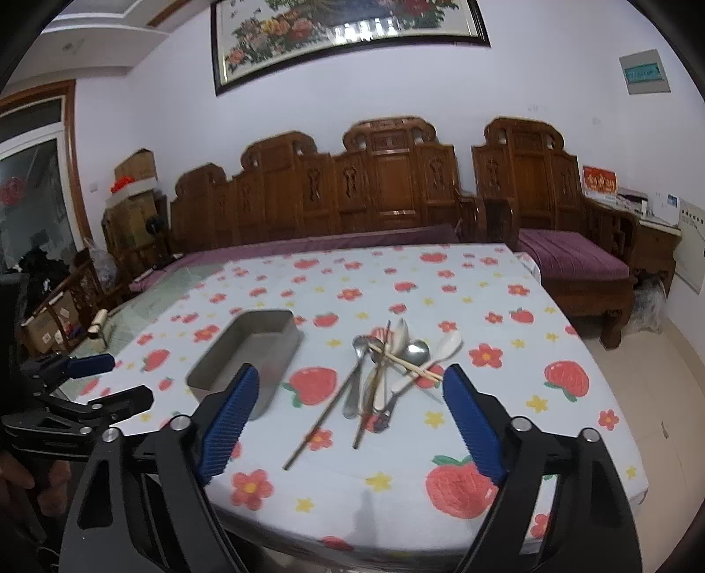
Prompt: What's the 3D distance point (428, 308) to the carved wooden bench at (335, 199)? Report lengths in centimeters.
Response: 115.5 centimeters

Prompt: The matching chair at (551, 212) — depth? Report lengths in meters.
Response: 1.168 meters

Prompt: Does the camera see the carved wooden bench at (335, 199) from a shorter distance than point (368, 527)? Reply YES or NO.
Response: NO

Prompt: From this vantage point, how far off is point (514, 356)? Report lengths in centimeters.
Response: 35.7 centimeters

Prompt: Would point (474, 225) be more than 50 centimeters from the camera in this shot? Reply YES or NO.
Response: YES

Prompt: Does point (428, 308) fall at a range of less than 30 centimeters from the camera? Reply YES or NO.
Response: NO

